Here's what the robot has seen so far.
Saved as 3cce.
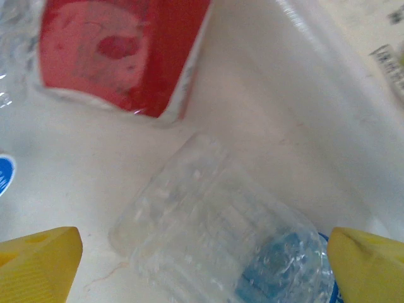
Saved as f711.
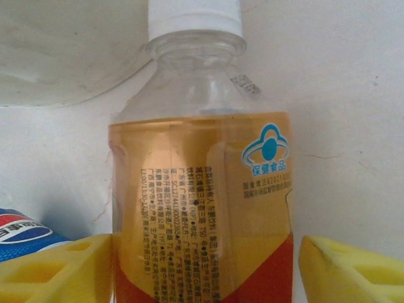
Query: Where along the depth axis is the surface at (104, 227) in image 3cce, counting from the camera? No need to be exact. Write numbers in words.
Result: One hundred forty-two millimetres.
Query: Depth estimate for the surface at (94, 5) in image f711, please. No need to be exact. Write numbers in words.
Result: Seventy-four millimetres.
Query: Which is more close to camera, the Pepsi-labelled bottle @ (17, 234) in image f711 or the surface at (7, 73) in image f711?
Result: The surface at (7, 73) in image f711.
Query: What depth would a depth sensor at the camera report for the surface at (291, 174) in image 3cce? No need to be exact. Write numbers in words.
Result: One hundred thirty-five millimetres.
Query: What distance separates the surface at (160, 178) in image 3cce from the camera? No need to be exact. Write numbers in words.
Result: One hundred thirty-eight millimetres.
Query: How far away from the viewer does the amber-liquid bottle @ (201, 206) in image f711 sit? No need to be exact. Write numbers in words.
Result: Sixty-one millimetres.
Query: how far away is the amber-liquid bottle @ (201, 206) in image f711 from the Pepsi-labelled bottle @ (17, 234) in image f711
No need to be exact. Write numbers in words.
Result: Ninety-nine millimetres.
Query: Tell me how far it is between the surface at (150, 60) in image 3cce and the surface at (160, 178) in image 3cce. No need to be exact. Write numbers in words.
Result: Seventy-five millimetres.
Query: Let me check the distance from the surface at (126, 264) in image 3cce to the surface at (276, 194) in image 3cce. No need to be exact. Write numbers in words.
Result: Ninety-five millimetres.
